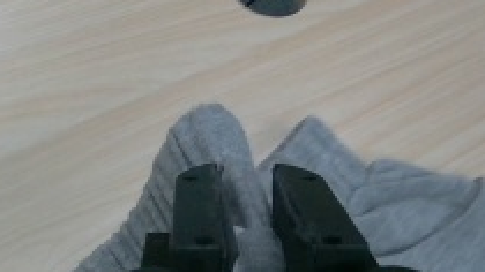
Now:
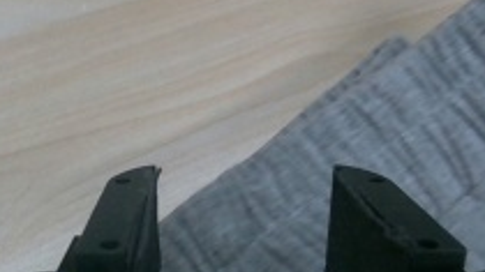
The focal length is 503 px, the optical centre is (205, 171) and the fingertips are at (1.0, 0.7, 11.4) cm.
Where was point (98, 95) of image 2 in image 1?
[94, 182]
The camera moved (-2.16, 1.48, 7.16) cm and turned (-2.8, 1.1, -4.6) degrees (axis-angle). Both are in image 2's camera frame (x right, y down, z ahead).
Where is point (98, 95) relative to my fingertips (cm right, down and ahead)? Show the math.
Match in image 1: (94, 182)
Lens distortion: small
Without the rotation = (94, 182) rotated by (2.8, -1.1, 4.6) degrees = (84, 148)
Shift in y = 148 - 95 = 53 px
Pixels from centre = 148 - 171 = -23 px
Depth = (focal length * move down - pixels from centre * move ahead) / shift = (503 * 1.48 - (-23) * 7.16) / 53 = (744.44 - (-164.68)) / 53 = 909.12 / 53 = 17.2 cm
Right of the camera = (x - centre x) * depth / focal length = (98 - 205) * 17.2 / 503 = -3.7 cm
Down from the camera = (y - centre y) * depth / focal length = (95 - 171) * 17.2 / 503 = -2.6 cm
Offset = (right, down, depth) - fingertips = (-3.7, -2.6, 17.2) - (1.0, 0.7, 11.4) = (-4.7, -3.3, 5.8) cm
Between the fingers? no
